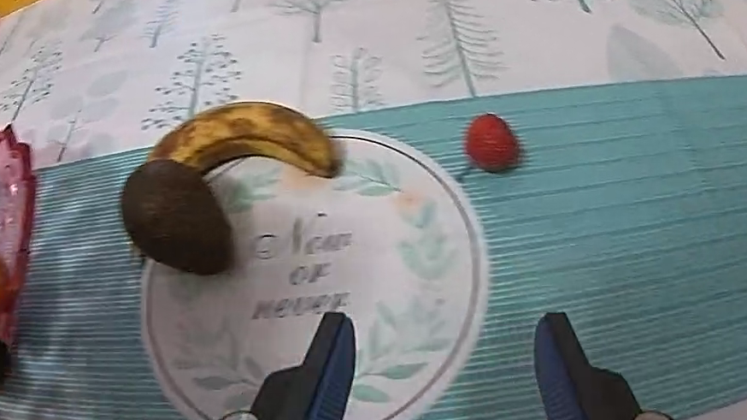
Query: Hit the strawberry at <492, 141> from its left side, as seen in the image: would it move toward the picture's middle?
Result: no
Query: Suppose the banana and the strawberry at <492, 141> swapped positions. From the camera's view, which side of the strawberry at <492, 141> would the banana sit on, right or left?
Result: right
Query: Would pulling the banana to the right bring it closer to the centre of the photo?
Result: yes
